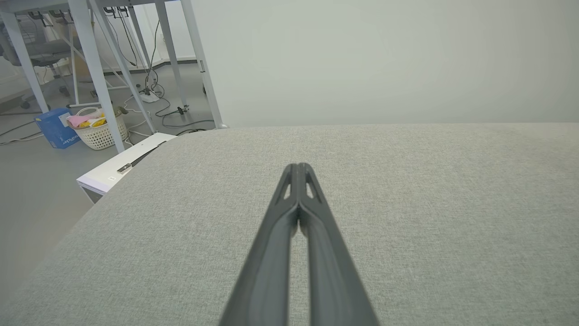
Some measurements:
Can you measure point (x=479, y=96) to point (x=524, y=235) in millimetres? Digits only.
537
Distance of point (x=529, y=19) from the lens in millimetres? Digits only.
482
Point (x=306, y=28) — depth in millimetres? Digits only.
562
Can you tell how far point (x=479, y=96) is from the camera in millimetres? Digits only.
599
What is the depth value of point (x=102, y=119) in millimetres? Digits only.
1196
